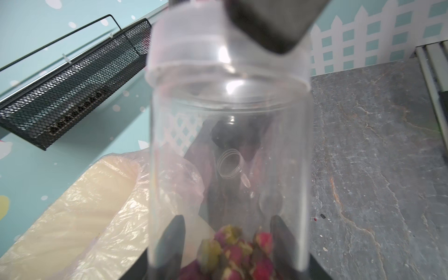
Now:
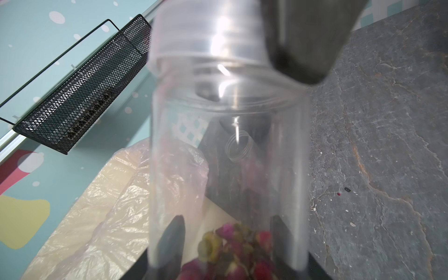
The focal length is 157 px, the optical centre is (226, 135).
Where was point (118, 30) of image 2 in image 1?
[120, 29]
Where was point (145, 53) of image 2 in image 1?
[143, 54]
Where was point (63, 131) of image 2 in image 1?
[45, 125]
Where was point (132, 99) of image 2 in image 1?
[122, 97]
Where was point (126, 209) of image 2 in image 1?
[124, 225]
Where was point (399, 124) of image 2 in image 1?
[368, 162]
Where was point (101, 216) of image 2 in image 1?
[78, 222]
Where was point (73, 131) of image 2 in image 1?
[57, 127]
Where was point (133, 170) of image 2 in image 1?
[121, 177]
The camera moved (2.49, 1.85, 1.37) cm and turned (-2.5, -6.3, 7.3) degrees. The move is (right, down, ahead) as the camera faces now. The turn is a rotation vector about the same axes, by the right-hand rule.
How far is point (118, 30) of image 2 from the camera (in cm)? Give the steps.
Match in image 1: (120, 29)
Lens distortion: small, but non-square pixels can throw off triangulation
Depth ≈ 53.2 cm
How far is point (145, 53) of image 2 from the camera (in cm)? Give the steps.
Match in image 1: (143, 54)
Lens distortion: small, but non-square pixels can throw off triangulation
Depth ≈ 52.9 cm
